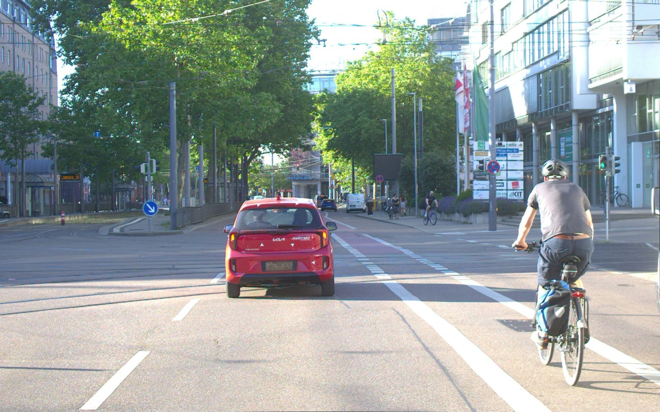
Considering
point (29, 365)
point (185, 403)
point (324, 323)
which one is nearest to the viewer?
point (185, 403)

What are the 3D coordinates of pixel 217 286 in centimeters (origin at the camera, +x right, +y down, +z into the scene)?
(-179, 136, 1900)

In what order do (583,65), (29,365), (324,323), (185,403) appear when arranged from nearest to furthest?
(185,403), (29,365), (324,323), (583,65)

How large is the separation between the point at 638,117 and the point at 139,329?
5723 centimetres

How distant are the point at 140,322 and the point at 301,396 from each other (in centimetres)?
554

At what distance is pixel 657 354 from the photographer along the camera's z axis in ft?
35.9

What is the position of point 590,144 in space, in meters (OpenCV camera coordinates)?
(16.21, -3.51, 72.65)

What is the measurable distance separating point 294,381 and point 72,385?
1.69m

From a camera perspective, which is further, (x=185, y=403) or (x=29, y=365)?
(x=29, y=365)

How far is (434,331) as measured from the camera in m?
12.3

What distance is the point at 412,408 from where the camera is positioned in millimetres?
8044

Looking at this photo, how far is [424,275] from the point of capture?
69.3 feet

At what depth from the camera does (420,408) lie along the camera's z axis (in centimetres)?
802

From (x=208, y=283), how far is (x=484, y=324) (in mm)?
7637

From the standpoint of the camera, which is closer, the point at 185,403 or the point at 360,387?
the point at 185,403

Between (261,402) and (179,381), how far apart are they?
1.14m

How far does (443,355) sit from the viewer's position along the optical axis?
10683 mm

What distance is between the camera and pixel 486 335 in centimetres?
1199

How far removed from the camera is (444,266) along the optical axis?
23.1m

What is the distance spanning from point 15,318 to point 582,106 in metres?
64.0

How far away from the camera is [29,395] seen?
853 cm

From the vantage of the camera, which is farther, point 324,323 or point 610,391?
point 324,323

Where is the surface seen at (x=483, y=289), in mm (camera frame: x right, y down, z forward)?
(2367, 1327, 17853)
